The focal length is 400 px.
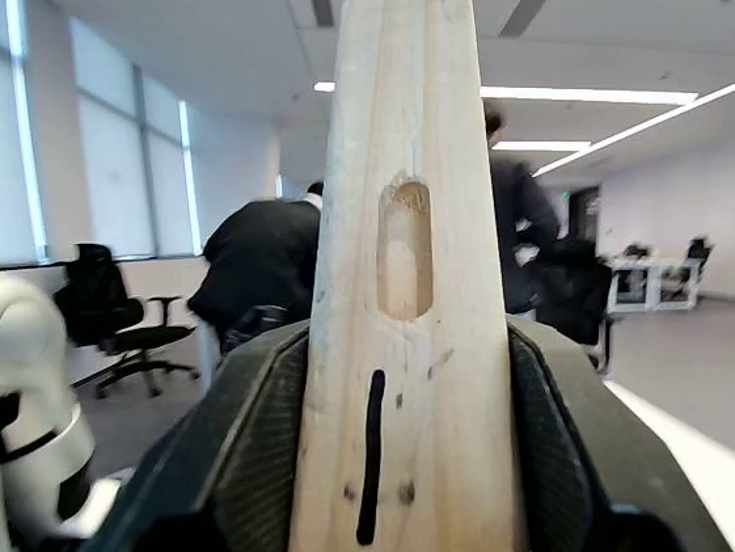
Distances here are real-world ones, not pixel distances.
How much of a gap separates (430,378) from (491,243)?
32 millimetres

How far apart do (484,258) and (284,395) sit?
1.87 inches

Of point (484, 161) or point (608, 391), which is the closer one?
point (608, 391)

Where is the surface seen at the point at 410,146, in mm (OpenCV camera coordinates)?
(10, -30, 95)

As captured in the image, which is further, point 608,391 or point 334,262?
point 334,262

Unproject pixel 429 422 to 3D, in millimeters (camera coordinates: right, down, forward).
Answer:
(11, 26, 68)

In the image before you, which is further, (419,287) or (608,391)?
(419,287)

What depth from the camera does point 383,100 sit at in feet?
0.333

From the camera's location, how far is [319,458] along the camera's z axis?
0.069m

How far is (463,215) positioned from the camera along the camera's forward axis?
8.6cm

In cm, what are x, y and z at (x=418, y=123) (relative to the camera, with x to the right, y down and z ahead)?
(1.2, -3.6, 9.7)

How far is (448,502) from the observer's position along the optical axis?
2.47 inches

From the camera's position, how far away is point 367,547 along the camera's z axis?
0.062 meters

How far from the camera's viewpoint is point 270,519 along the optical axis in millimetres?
61

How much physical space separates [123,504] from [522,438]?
2.38 inches

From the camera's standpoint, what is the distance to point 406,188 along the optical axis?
3.63 inches

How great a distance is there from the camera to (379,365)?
0.074 meters

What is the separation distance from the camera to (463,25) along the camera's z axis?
0.111 metres

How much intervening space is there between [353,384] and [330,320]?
14mm
